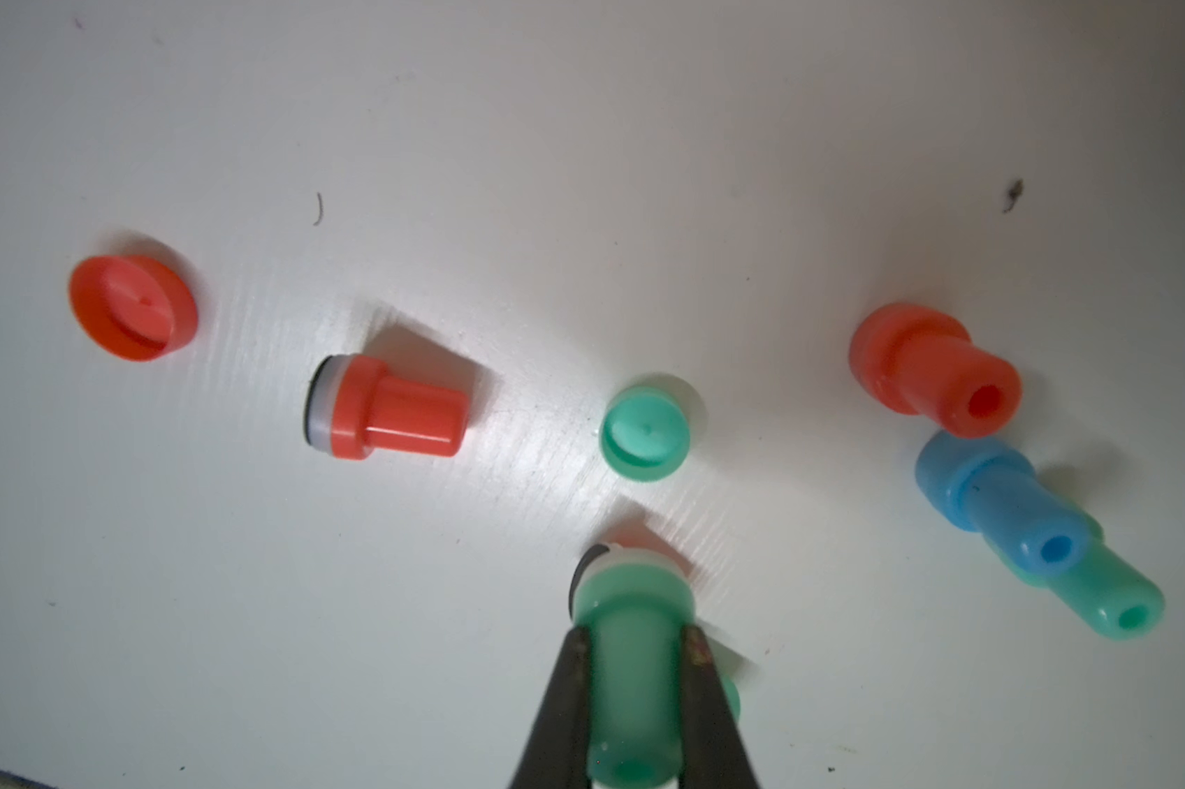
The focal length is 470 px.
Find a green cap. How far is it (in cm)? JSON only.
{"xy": [645, 428], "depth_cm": 14.0}
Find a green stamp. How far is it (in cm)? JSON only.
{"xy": [634, 680], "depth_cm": 7.6}
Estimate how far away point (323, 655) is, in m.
0.17
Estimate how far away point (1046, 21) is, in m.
0.11
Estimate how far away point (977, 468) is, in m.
0.13
